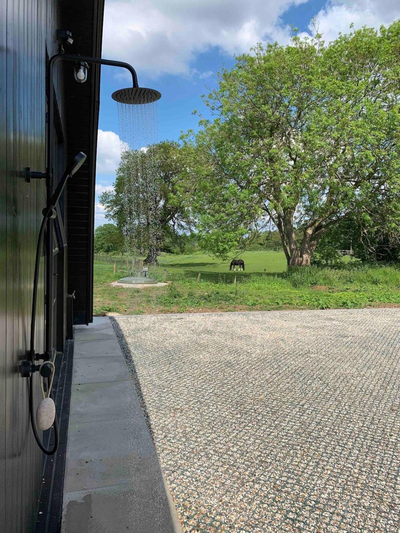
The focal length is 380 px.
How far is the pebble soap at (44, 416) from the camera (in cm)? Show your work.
Opposite edges: (46, 397), (46, 430)
True span ~ 13.6 cm
Span in pixels = 430 - 397 = 33 px
Depth = focal length * true span / span in pixels = 380 * 13.6 / 33 = 156.6 cm
